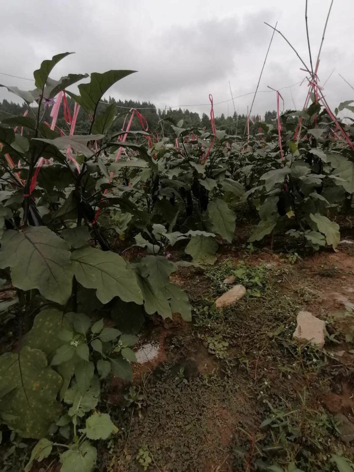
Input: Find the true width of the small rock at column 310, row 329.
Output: ~12.8 cm.
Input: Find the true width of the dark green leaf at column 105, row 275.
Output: ~12.6 cm.
